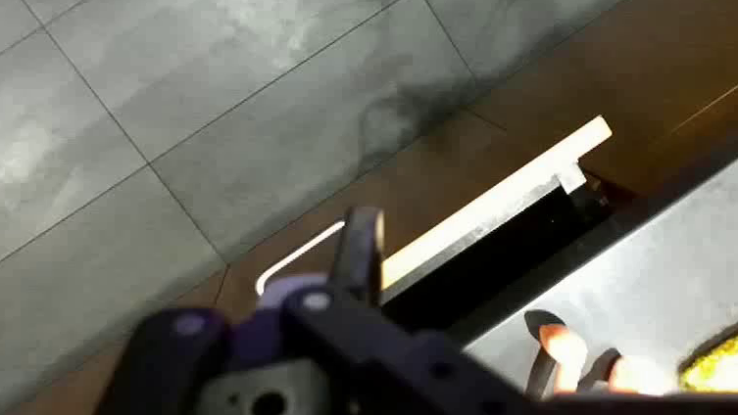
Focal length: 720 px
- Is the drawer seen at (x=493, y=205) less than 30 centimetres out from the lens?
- No
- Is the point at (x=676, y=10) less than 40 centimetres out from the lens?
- No
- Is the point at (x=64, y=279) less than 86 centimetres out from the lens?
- No
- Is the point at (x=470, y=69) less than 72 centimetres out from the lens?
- No
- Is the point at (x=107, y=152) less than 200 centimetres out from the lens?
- Yes
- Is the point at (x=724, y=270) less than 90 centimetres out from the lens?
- Yes
